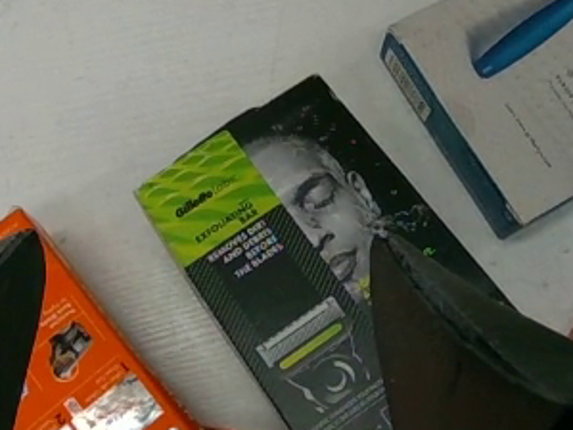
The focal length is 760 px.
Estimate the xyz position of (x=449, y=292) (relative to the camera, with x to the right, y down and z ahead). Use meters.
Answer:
(0.024, 0.011, 0.113)

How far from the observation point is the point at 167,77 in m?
0.39

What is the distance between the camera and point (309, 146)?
1.048 feet

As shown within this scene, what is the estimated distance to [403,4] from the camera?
0.40 m

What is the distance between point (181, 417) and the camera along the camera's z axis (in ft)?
0.99

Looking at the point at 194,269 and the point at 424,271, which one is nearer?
the point at 424,271

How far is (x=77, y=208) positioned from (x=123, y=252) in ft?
0.11

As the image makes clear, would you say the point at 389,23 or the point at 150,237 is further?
the point at 389,23

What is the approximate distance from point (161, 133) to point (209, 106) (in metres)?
0.03

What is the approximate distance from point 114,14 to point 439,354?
0.34 m

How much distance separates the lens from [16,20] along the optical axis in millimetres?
392

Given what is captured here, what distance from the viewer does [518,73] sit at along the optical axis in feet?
1.16

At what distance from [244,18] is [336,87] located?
62 mm

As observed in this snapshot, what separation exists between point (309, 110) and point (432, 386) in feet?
0.75

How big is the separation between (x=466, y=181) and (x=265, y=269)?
0.12 meters

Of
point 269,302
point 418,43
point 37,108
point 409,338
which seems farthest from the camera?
point 37,108

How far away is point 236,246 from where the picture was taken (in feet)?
1.00

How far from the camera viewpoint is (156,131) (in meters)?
0.38

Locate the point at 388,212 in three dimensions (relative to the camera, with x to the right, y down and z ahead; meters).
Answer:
(0.040, -0.002, 0.307)

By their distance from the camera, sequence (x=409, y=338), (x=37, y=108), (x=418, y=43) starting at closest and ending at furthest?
(x=409, y=338)
(x=418, y=43)
(x=37, y=108)

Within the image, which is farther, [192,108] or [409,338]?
[192,108]

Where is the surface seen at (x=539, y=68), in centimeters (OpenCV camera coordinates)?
(11.8, -6.9, 35.5)

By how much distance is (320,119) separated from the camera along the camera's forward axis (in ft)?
1.06
